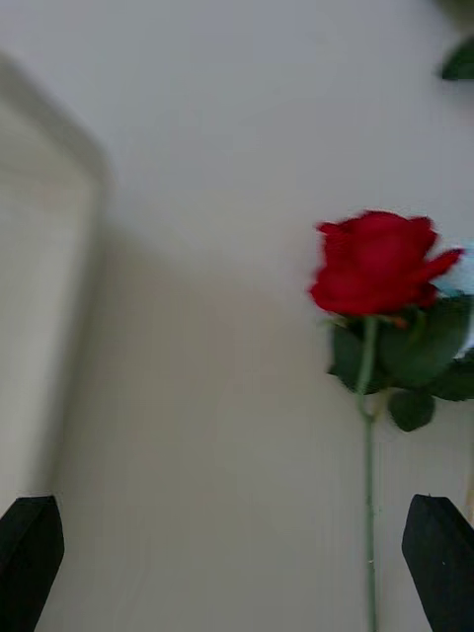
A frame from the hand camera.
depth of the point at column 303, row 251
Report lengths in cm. It's about 28.0 cm away.
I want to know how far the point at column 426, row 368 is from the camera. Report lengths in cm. I'd say 23.1 cm.
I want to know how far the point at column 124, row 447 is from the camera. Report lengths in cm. Approximately 27.1 cm.
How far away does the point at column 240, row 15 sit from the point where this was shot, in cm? Maybe 25.7 cm.
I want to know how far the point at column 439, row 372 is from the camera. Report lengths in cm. The point at column 439, row 372 sits about 22.7 cm away.
